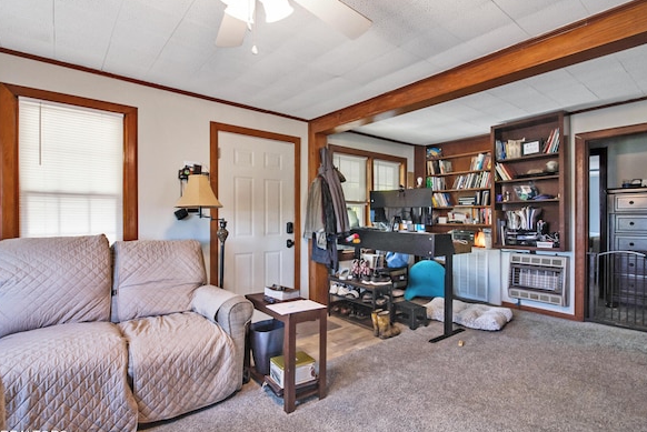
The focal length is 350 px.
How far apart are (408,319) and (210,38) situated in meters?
3.07

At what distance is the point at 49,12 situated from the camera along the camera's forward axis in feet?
6.58

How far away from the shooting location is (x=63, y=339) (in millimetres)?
1810

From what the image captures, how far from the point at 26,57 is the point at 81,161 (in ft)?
2.58

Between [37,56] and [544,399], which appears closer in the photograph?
[544,399]

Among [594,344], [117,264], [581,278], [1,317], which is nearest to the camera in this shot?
[1,317]

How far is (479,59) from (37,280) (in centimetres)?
328

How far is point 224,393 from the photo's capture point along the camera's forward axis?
81.1 inches

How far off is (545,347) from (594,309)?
146 centimetres

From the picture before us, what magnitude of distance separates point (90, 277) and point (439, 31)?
2.74 metres

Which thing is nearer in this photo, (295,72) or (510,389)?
(510,389)

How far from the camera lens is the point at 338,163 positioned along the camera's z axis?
473 cm

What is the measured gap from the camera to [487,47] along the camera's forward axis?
7.77ft

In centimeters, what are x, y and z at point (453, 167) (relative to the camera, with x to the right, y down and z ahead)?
(202, -76, 545)

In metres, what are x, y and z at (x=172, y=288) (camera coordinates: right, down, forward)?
(-1.10, 0.53, 2.53)

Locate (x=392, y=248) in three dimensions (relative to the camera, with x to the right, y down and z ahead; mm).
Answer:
(700, 327, 3508)

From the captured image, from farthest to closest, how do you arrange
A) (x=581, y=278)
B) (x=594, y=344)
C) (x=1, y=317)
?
1. (x=581, y=278)
2. (x=594, y=344)
3. (x=1, y=317)

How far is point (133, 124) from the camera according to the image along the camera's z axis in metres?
2.95

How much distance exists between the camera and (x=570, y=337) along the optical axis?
3225mm

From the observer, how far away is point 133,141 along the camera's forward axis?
2.95 m

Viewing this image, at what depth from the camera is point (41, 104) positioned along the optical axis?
2.61m

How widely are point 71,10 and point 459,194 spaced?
16.2 ft

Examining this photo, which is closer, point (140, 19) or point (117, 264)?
point (140, 19)
